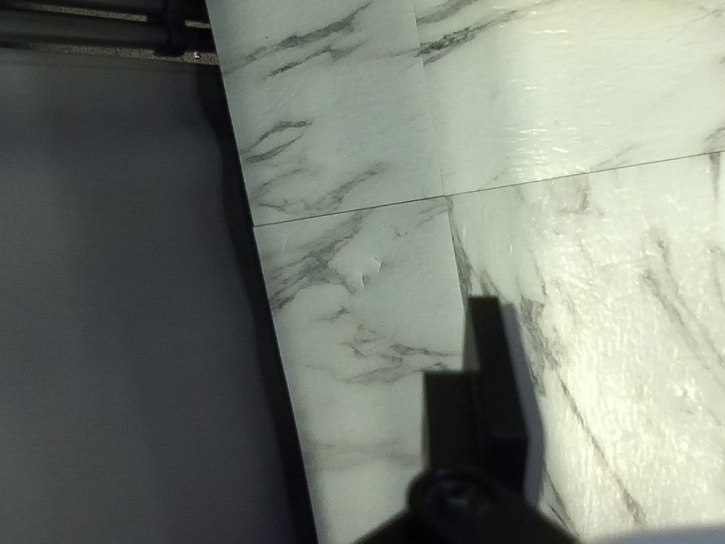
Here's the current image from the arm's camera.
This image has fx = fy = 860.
Operator: Where along the depth axis is the point at (x=141, y=461), counting from the camera? [cm] Don't use digits.
Robot: fifty-six centimetres
Operator: Where along the depth axis is the point at (x=187, y=183), counting from the camera? [cm] Don't use digits.
Robot: sixty-four centimetres
Operator: Where along the depth axis is the point at (x=279, y=151), counting from the camera? [cm] Don't use digits.
Robot: sixty-five centimetres
Operator: Where along the depth axis is the point at (x=542, y=161), counting from the camera? [cm] Don't use digits.
Robot: fifty-eight centimetres
Operator: Where along the depth axis is the point at (x=325, y=432), counting from the camera? [cm] Don't use digits.
Robot: sixty-eight centimetres
